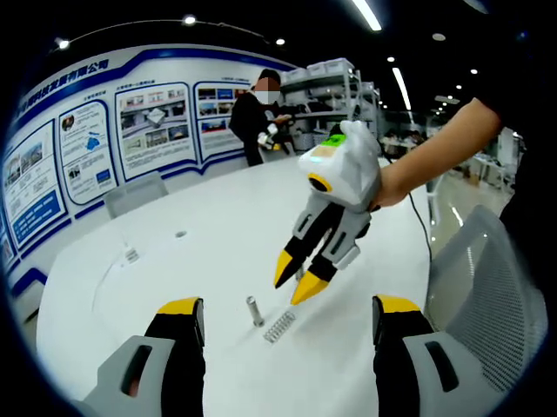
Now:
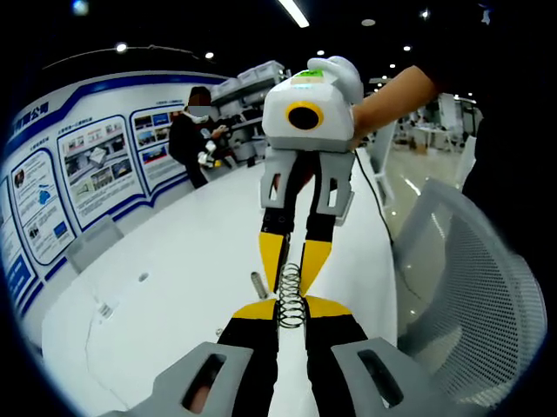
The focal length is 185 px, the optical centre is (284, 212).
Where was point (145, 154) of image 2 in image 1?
[205, 123]
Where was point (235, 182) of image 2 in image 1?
[289, 170]
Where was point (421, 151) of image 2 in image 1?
[474, 182]
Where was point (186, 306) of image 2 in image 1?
[215, 270]
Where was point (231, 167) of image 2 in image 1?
[289, 153]
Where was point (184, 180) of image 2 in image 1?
[239, 156]
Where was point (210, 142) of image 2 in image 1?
[272, 125]
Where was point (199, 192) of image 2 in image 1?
[252, 170]
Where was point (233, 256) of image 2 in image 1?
[274, 236]
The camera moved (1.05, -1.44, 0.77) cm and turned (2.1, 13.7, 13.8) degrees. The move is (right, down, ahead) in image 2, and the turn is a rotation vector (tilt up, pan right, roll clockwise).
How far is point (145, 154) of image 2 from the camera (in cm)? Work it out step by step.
Match in image 1: (205, 123)
Lens distortion: too large to triangulate
Estimated depth ≈ 174.2 cm
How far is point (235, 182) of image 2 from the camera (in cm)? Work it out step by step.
Match in image 1: (289, 170)
Lens distortion: small
Corrected for the turn = (289, 170) rotated by (-2.1, -13.7, -13.8) degrees = (235, 181)
Shift in y = 181 − 182 = -1 px, too small to triangulate
Estimated depth ≈ 114.3 cm
